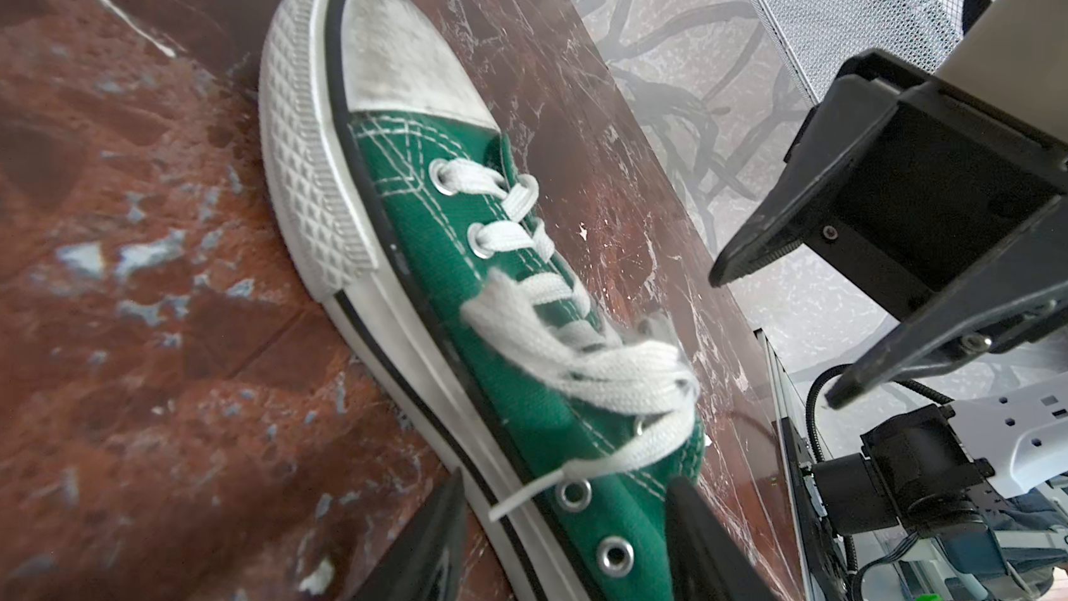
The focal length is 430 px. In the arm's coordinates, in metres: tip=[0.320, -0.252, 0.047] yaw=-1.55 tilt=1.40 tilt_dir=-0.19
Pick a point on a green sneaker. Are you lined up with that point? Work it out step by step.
Green sneaker: at (550, 404)
Going straight down, the gripper lands at: (441, 545)
Gap right in the image ≈ -0.005 m (measured parallel to the ground, though from here the point appears right of the landing spot)
Gap up in the image ≈ 0.020 m
Image right, in the arm's axes = (cos(yaw), sin(yaw)) = (cos(-1.55), sin(-1.55)) = (0.021, -1.000)
Image up, in the arm's axes = (-sin(yaw), cos(yaw)) = (1.000, 0.021)
Move = gap right × image right + gap up × image up = -0.005 × (0.021, -1.000) + 0.020 × (1.000, 0.021) = (0.020, 0.005) m
New position = tip + move = (0.320, -0.252) + (0.020, 0.005) = (0.340, -0.247) m
Distance to move = √(0.020² + 0.005²) = 0.021 m
Lined up (within 0.02 m)? 0.021 ≥ 0.02, so no
